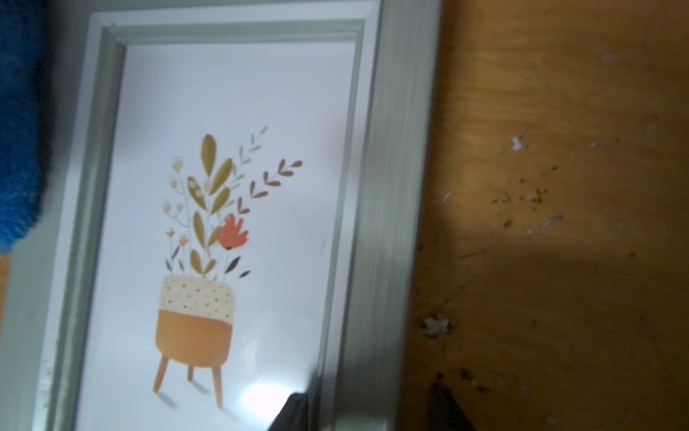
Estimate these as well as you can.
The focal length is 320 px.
Q1. Which is the more faraway one, point (650, 198) or point (149, 71)? Tell me briefly.
A1. Looking at point (650, 198) and point (149, 71), the one further back is point (149, 71).

Q2. Point (71, 247) and point (607, 286): which is further from the camera? Tell me briefly.
A2. For point (71, 247) versus point (607, 286), the deeper object is point (71, 247).

Q3. Does the gap between the lens and point (383, 136) exceed 220mm?
A3. No.

Q4. Which of the two, point (288, 429) or point (111, 293), is further from the camera? Tell me briefly.
A4. From the camera's viewpoint, the farther of point (288, 429) and point (111, 293) is point (111, 293).

Q5. How much is the distance from point (650, 198) to point (288, 429)? Tell me briefly.
A5. The 3D distance between point (650, 198) and point (288, 429) comes to 113mm.

Q6. Please compute the straight-line distance between point (383, 136) and point (607, 286). Tell me briefly.
A6. Taking depth into account, point (383, 136) and point (607, 286) are 74mm apart.

